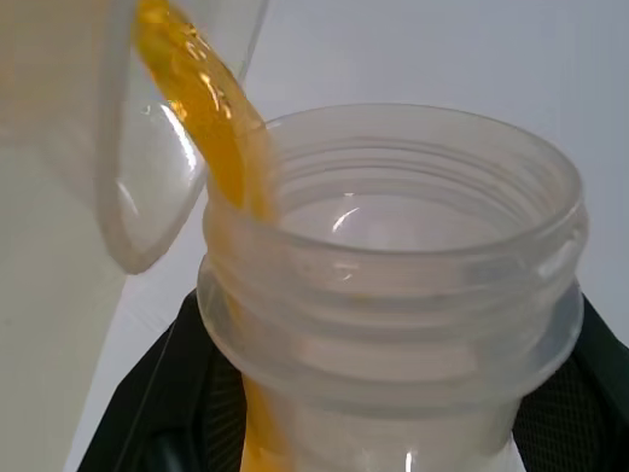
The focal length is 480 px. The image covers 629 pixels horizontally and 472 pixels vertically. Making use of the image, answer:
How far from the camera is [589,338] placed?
0.228 ft

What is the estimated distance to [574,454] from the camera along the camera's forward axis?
67 millimetres

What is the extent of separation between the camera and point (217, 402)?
6.5 cm

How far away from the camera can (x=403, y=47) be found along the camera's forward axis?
16.83 inches

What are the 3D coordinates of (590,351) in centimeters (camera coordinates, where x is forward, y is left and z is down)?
(6.8, -4.0, 1.7)

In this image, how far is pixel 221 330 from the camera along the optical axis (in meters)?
0.07

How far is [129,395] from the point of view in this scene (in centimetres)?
6.4

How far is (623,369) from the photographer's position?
0.215 ft

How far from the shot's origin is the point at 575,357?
6.8cm

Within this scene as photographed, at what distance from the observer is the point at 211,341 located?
2.71 inches
